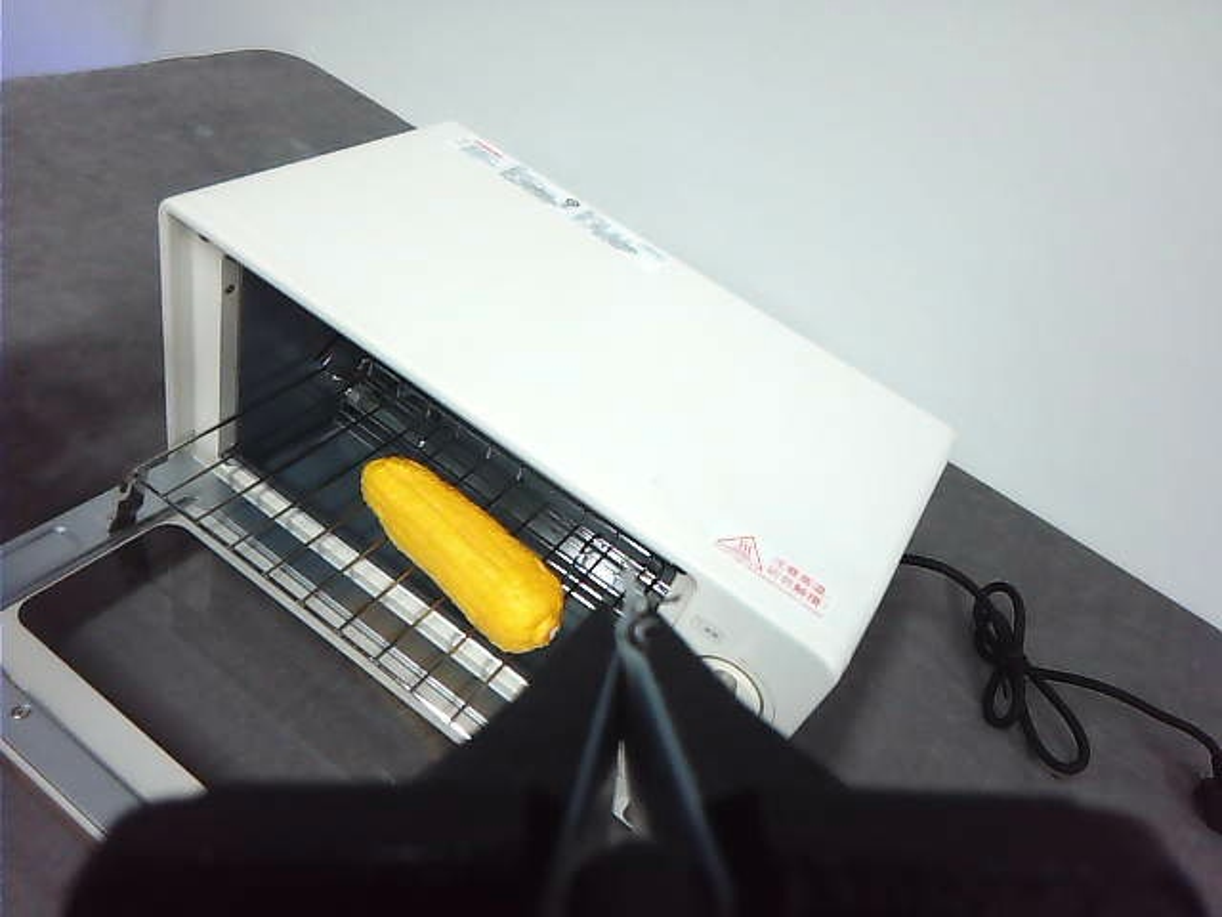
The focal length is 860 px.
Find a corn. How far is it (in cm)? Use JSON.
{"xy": [489, 574], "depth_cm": 40.2}
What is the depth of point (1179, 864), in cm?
57.9
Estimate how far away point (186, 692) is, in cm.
44.0
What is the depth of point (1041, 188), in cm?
68.7
